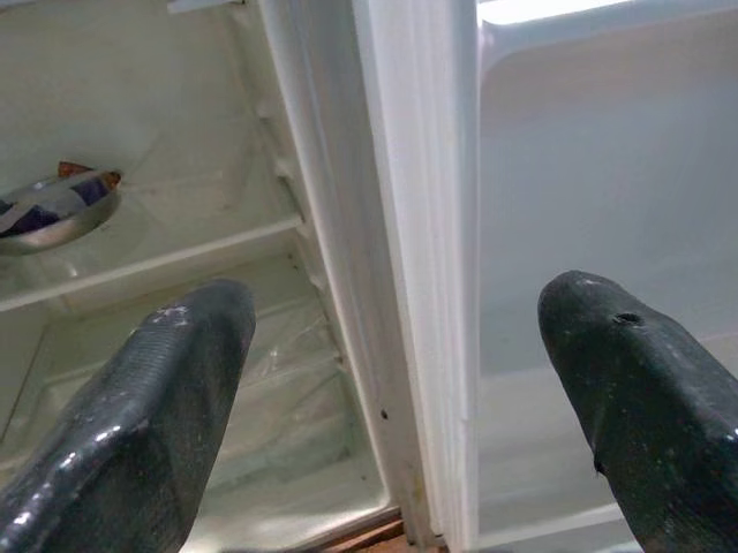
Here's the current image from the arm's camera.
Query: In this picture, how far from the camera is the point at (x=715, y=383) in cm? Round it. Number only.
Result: 6
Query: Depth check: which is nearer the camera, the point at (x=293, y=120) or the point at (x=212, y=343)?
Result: point at (x=212, y=343)
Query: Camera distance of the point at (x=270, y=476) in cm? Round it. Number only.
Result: 66
